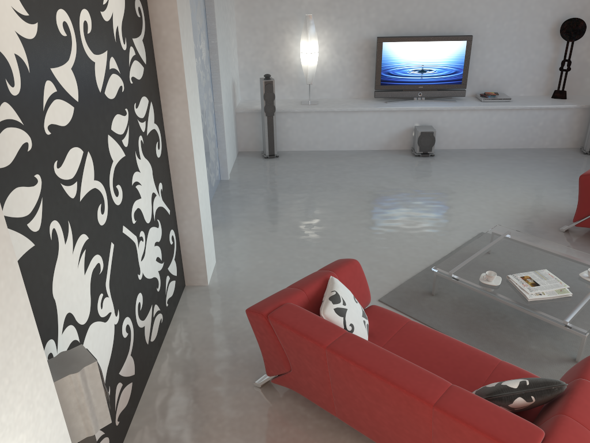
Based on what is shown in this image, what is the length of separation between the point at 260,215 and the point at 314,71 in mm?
2857

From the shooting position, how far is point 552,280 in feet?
12.6

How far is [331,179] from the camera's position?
666 centimetres

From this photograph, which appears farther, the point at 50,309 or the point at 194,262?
the point at 194,262

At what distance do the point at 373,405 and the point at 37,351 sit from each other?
62.4 inches

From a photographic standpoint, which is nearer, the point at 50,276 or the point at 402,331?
the point at 50,276

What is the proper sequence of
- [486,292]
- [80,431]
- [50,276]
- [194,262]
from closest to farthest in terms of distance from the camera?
[80,431]
[50,276]
[486,292]
[194,262]

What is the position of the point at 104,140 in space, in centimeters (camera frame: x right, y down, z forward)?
(-102, -43, 273)

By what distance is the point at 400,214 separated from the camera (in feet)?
18.5

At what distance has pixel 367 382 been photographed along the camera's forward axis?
2458 millimetres

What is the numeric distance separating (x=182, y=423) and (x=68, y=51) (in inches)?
85.1

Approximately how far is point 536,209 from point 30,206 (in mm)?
5257

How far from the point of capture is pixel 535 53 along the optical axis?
25.0ft

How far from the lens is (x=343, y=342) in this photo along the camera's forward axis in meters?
2.60

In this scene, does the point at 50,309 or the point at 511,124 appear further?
the point at 511,124

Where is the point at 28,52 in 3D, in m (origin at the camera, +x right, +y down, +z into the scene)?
(-1.04, -0.66, 2.00)

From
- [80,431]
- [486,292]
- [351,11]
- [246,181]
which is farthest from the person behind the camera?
[351,11]

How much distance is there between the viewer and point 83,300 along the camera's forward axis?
2466mm

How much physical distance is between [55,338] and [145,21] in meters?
2.21

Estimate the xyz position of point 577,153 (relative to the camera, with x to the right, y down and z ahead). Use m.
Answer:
(4.08, -0.98, 7.37)

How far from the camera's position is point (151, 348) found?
3507 millimetres

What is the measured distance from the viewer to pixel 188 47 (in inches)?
149

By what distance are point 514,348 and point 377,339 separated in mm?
1155
